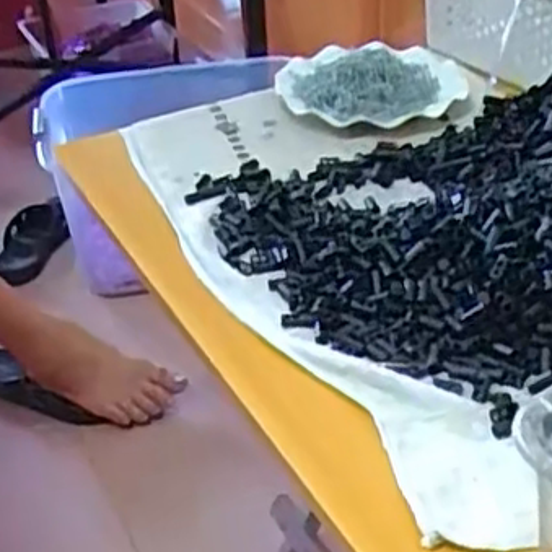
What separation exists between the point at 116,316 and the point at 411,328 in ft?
3.02

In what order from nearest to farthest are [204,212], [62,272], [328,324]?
[328,324] < [204,212] < [62,272]

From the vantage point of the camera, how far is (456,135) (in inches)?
31.86

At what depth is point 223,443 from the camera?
1245 millimetres

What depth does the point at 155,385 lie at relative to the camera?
1259mm

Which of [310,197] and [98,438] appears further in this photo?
[98,438]

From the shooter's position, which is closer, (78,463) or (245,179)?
(245,179)

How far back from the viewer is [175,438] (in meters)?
1.25

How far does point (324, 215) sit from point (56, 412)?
0.66 meters

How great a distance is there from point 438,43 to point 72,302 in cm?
74.6

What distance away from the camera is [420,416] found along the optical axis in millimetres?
575

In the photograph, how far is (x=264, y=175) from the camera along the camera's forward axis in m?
0.79

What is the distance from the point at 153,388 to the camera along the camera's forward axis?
1.26 m

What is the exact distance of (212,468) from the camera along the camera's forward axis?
125.3 centimetres

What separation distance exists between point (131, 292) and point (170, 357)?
0.417 ft

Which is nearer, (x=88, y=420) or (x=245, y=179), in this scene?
(x=245, y=179)

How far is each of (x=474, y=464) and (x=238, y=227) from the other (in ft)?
0.93

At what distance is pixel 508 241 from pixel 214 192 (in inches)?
10.19

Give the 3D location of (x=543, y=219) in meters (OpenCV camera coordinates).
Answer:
(0.179, -0.038, 0.625)

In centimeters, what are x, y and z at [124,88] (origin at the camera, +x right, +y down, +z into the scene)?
(-24.6, -30.4, 153.0)

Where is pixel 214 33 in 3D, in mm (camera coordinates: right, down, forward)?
(-146, -573, 2216)

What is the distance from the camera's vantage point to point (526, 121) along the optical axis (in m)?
0.76

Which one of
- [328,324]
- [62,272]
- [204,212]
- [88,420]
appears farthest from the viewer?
[62,272]
